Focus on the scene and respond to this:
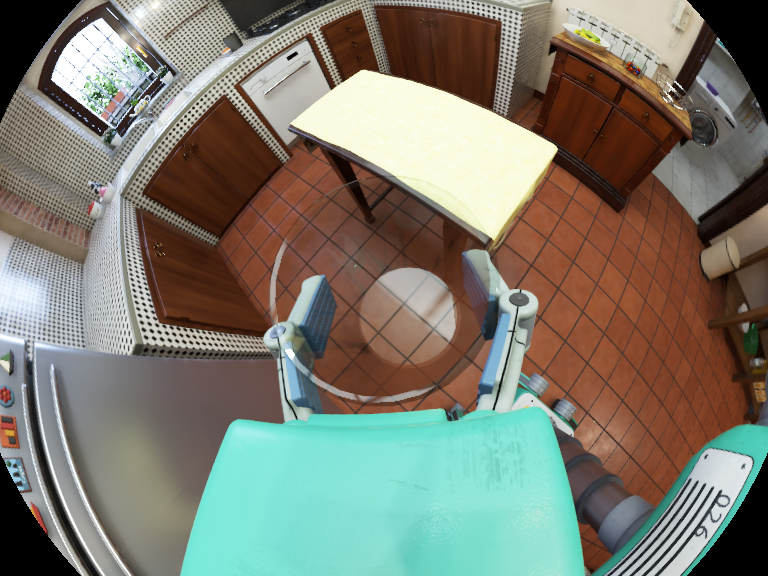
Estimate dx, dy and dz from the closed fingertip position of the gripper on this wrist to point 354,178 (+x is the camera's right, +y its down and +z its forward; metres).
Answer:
(-0.136, -0.482, 0.904)

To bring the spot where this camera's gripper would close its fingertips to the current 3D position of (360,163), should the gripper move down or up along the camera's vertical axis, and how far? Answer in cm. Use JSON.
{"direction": "up", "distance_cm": 33.6}

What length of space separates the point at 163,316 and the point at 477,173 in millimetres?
1111

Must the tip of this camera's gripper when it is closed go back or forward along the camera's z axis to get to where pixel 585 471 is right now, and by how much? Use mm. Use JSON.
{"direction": "forward", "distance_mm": 181}

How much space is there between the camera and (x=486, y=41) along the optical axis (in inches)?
34.67

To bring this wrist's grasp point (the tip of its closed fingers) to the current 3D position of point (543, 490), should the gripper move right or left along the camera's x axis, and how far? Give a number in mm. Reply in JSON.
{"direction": "right", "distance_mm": 18}

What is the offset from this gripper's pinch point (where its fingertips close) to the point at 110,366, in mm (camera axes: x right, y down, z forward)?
(-657, 186, 193)

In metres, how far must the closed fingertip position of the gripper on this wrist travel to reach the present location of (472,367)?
1.167

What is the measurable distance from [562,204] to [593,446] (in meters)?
1.451

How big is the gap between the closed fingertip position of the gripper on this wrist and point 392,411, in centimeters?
121.4

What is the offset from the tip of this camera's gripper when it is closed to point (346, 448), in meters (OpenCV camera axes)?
(-0.013, 0.028, -0.088)

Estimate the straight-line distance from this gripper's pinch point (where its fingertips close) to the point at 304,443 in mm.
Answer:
94

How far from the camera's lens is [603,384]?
37.09 inches

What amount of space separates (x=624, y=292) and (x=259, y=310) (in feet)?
7.444

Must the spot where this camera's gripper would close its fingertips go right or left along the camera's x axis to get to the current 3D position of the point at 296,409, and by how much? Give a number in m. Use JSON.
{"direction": "left", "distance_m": 0.034}

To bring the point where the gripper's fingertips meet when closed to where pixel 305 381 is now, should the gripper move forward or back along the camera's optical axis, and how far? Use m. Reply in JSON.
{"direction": "back", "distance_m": 0.044}

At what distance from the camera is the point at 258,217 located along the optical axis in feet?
5.388

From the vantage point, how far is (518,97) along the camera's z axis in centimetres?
126.7

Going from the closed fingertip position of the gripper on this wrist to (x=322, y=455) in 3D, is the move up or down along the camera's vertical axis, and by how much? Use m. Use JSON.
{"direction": "down", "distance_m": 0.030}

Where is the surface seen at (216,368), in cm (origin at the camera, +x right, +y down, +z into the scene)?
(-57.2, 27.5, 69.8)
